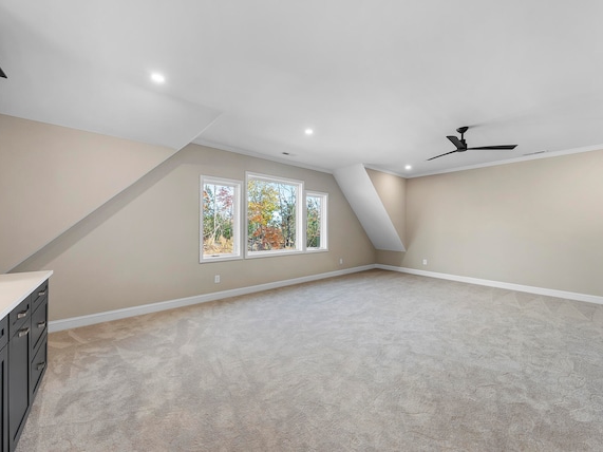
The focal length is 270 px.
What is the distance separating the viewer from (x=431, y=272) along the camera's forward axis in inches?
261

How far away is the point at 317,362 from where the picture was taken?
251cm

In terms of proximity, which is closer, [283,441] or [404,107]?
[283,441]

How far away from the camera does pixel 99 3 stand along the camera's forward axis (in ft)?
5.16

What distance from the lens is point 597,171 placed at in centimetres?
454

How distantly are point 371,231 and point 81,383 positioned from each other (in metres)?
6.42

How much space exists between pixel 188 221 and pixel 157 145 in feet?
3.85

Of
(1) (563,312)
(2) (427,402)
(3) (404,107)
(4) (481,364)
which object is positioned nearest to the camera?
(2) (427,402)

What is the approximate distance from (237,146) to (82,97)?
2.21m

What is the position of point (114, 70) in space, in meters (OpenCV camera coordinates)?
(-1.57, -1.30, 2.23)

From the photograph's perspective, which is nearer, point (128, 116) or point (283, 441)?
point (283, 441)

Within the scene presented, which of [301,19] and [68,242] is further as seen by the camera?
[68,242]

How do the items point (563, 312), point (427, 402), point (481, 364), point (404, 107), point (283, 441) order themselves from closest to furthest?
point (283, 441)
point (427, 402)
point (481, 364)
point (404, 107)
point (563, 312)

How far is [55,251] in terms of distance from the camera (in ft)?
10.2

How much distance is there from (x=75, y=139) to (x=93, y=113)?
0.47 metres

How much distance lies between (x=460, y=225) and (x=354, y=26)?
18.4 feet

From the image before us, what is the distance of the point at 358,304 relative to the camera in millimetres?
4314

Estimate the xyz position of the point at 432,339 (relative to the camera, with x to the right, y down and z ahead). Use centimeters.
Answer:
(148, 128, 305)

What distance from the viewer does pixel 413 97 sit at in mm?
2815

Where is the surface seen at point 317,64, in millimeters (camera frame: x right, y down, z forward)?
(130, -1335, 2230)

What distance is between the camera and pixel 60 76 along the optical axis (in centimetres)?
227

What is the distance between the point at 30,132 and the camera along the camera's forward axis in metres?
2.74

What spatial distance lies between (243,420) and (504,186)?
6262 mm
